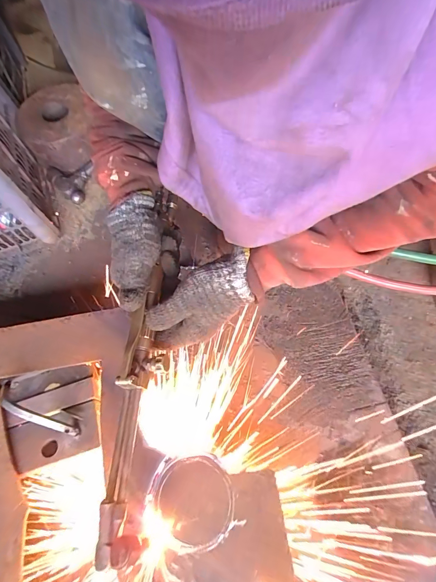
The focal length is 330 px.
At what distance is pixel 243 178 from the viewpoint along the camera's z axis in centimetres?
22.9

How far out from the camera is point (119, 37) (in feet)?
0.694

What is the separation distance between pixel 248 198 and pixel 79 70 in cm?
15.8

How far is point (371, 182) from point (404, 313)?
1.213 feet

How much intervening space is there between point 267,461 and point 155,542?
15.5cm

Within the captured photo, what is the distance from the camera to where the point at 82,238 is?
0.615 meters

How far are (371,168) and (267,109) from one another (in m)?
0.078

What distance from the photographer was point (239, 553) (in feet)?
1.143

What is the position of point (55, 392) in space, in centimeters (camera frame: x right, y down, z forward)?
(-21.8, 13.6, 43.9)

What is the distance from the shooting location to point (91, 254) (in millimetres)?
596

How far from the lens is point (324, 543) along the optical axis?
0.369 m

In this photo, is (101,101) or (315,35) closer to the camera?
(315,35)

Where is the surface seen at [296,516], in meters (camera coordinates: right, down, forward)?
(0.093, 0.266, 0.386)

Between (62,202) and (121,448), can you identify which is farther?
(62,202)

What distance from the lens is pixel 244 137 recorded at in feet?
0.624

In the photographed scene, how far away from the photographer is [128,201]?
0.400 meters

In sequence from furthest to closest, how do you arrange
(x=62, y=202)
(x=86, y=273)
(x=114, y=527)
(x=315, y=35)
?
(x=62, y=202) > (x=86, y=273) > (x=114, y=527) > (x=315, y=35)

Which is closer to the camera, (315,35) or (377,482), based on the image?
(315,35)

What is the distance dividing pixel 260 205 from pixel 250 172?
2.4 cm

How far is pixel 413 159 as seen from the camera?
19.5 centimetres

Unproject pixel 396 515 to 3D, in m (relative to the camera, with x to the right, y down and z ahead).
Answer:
(0.207, 0.260, 0.379)

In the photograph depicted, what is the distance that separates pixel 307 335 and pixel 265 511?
0.231 meters

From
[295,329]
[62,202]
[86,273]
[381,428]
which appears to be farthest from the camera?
[62,202]
